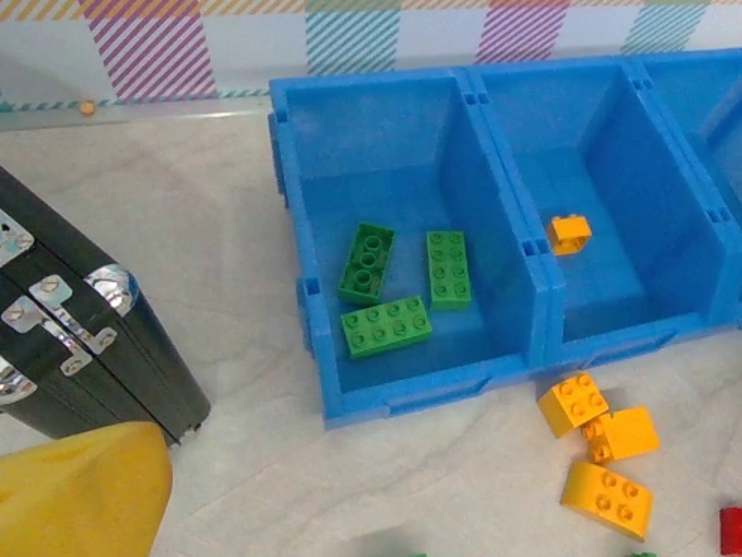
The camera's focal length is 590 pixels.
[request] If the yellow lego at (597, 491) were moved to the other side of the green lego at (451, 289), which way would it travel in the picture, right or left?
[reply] left
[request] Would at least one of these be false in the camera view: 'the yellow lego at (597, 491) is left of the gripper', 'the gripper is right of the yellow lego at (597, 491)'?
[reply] yes
